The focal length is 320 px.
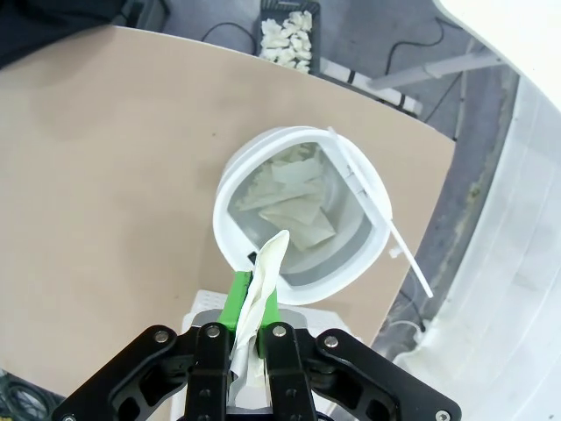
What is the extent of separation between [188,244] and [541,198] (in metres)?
1.409

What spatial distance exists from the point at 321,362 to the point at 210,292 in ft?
1.011

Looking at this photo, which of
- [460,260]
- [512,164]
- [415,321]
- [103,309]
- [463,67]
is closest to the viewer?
[103,309]

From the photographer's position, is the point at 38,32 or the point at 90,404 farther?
the point at 38,32

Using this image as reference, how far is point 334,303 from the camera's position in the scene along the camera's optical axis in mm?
423

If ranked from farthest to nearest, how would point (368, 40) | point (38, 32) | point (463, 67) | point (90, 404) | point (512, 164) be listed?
point (512, 164), point (368, 40), point (463, 67), point (38, 32), point (90, 404)

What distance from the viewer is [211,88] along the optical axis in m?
0.322

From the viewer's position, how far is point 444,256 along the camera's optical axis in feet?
4.893

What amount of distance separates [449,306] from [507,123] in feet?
3.287

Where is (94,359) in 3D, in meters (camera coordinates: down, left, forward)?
(0.217, 0.288, 0.401)

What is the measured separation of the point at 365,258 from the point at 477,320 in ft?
4.424

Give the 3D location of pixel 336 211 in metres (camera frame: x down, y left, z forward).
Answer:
(-0.007, -0.060, 0.346)

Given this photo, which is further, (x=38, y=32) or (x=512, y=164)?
(x=512, y=164)

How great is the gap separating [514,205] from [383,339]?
96.0cm

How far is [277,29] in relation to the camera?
3.468 ft

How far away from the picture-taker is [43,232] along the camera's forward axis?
335 mm

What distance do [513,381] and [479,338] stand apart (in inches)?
11.30

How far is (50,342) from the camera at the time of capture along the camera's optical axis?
38.3cm

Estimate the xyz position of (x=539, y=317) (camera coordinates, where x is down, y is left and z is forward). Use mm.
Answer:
(386, -1015, 911)

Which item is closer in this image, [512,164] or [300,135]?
[300,135]

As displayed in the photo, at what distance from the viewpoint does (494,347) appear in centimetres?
107.2

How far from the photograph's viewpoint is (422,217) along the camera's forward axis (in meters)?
0.407

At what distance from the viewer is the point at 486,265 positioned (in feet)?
4.192
